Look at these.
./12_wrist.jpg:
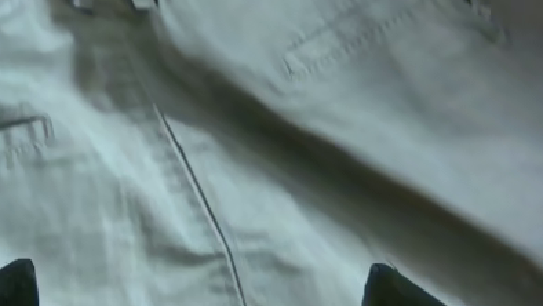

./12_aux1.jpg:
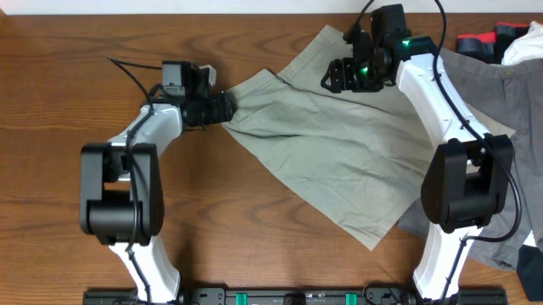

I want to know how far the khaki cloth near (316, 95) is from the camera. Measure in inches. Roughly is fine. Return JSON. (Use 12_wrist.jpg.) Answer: {"answer_in": 8}
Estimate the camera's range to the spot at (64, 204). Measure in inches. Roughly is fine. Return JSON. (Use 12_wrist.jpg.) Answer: {"answer_in": 9}
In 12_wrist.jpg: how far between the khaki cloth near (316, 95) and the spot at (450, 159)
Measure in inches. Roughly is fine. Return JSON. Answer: {"answer_in": 2}
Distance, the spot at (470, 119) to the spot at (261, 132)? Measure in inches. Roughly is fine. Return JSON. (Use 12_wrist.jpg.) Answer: {"answer_in": 3}
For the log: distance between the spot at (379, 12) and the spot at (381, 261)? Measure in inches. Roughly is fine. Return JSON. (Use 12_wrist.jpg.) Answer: {"answer_in": 4}
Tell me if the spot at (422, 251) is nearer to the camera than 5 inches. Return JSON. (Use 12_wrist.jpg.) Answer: {"answer": false}
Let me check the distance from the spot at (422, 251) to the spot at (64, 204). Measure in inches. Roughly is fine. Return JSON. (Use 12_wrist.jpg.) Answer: {"answer_in": 7}
